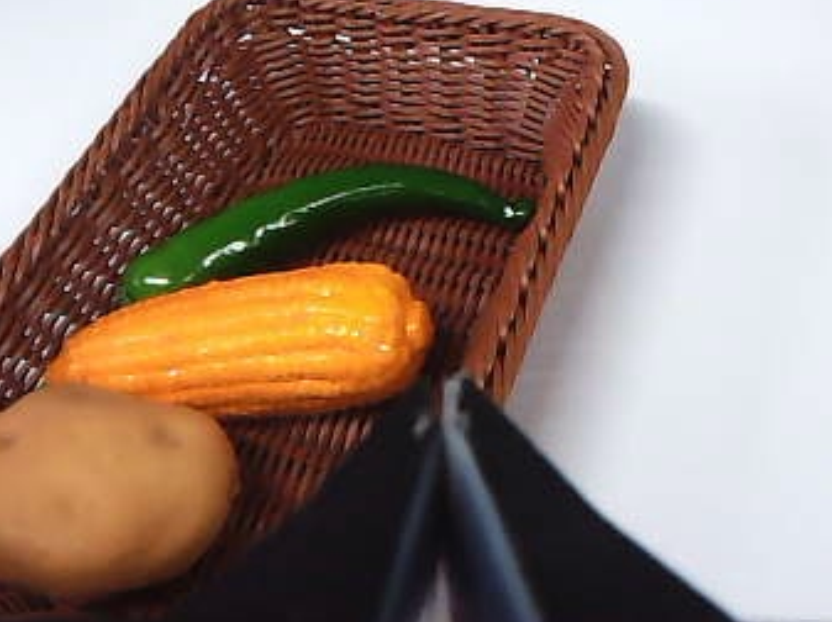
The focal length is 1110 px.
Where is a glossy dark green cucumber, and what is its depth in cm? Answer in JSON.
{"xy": [314, 220], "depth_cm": 42.7}
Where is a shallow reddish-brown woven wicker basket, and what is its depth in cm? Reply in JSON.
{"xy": [556, 201], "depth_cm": 38.4}
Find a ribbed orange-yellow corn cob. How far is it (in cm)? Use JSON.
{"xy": [250, 341], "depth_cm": 36.7}
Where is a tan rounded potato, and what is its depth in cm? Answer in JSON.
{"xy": [87, 487], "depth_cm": 32.4}
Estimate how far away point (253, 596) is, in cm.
8.2
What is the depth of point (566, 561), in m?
0.088
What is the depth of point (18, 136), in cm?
54.8
